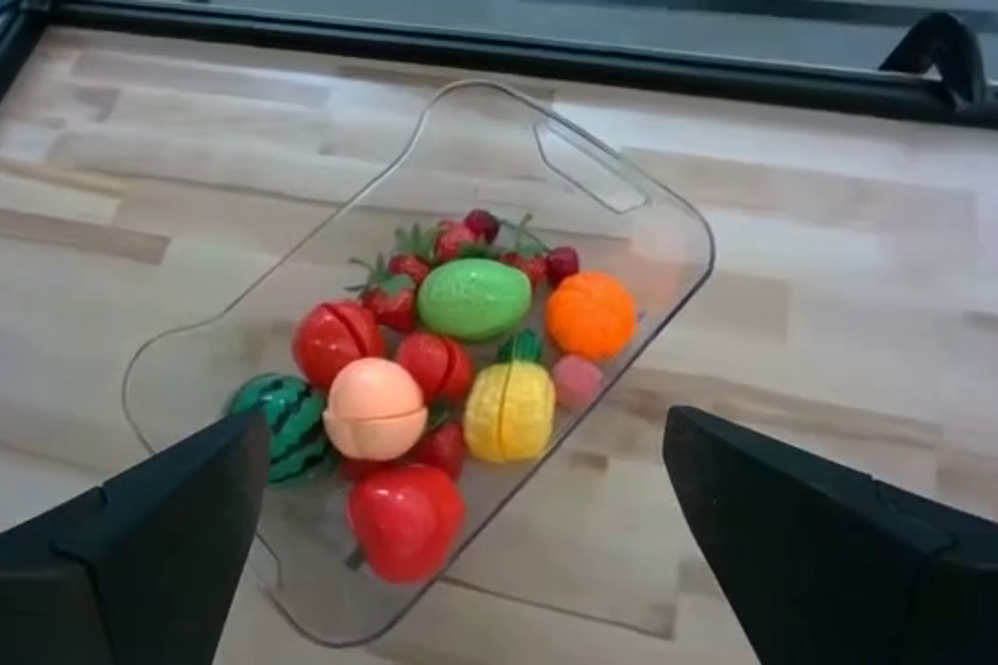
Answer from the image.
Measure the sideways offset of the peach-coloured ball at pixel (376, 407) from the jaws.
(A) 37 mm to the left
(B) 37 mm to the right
(A)
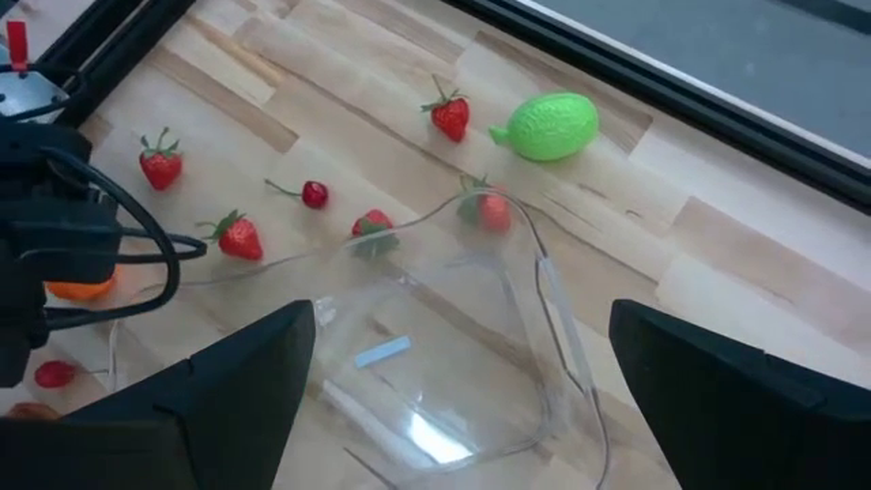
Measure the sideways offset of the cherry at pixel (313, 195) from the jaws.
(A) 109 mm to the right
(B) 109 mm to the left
(B)
